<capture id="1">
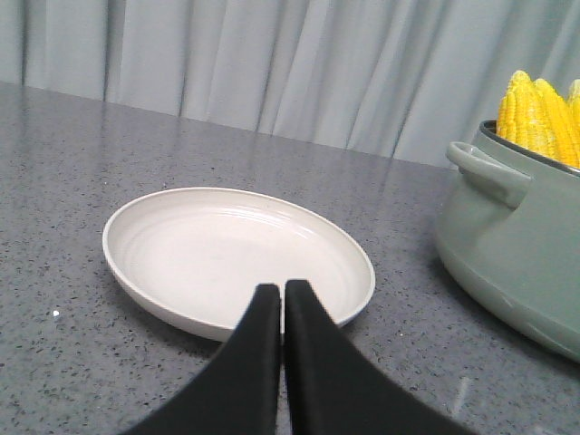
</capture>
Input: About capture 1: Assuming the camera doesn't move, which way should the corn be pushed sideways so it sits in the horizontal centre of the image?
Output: left
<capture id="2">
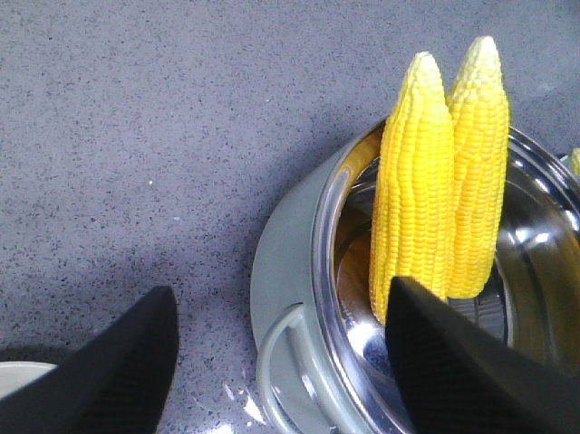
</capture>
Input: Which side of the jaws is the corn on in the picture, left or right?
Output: right
